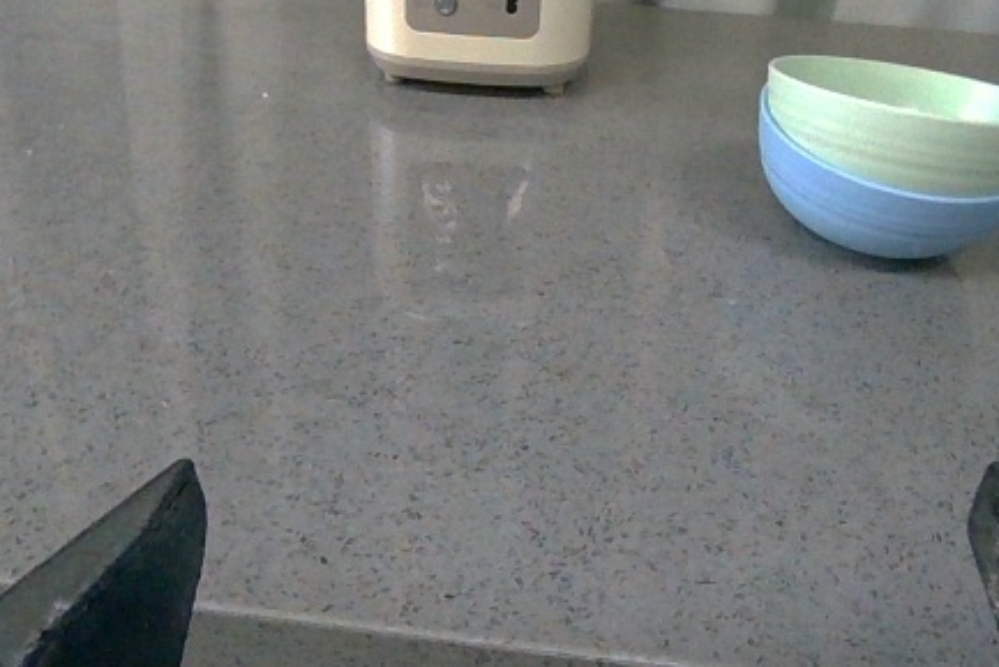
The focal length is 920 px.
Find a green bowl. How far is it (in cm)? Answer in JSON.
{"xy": [912, 128], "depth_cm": 38.0}
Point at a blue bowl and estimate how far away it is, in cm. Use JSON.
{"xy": [880, 220], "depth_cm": 40.8}
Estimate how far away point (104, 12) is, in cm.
76.5
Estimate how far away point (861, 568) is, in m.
0.279
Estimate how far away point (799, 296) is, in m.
0.410
